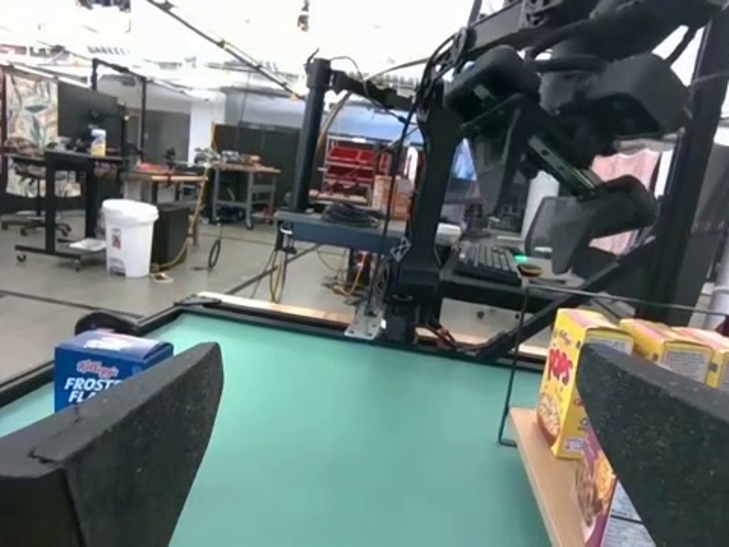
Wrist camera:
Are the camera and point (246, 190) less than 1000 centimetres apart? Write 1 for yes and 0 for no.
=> 1
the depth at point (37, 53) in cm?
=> 554 centimetres.
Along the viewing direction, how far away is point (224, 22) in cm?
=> 547 centimetres.
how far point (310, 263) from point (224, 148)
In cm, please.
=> 179 centimetres.
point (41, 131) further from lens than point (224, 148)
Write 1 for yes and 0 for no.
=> 0
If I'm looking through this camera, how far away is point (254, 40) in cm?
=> 552 centimetres.
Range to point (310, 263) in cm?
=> 585 centimetres.
